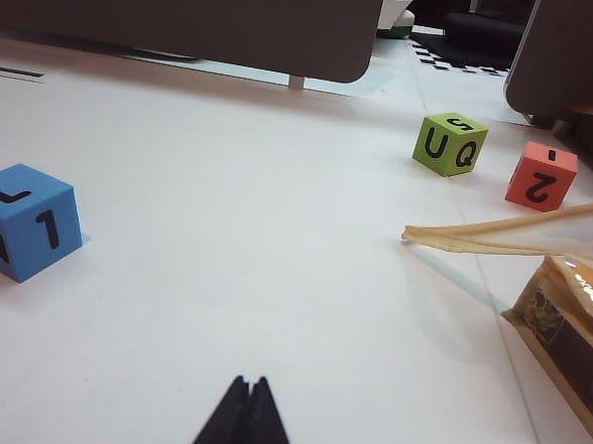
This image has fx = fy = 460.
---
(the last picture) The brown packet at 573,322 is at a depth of 27 cm.
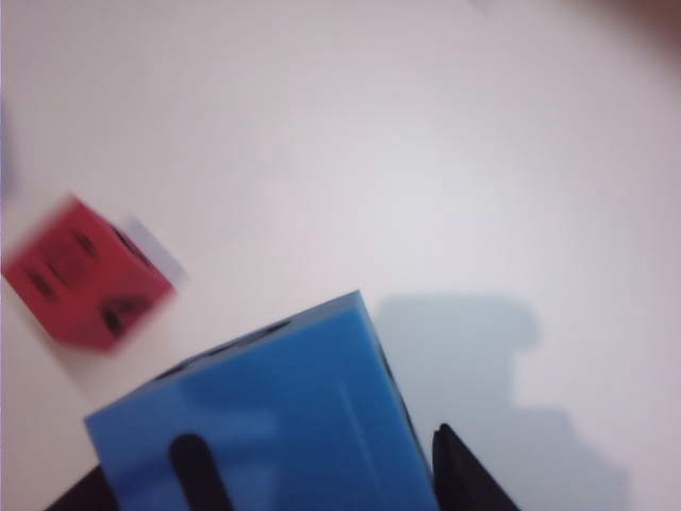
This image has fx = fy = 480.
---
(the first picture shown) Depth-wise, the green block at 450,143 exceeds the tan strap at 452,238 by 10 cm.
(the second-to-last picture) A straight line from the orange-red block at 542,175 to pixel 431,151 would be 11 cm long.
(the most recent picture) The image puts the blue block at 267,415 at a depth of 7 cm.
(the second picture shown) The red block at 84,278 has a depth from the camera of 24 cm.
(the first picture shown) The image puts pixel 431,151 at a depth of 52 cm.
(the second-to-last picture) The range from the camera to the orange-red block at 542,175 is 46 cm.
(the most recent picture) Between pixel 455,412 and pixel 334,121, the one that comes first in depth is pixel 455,412.
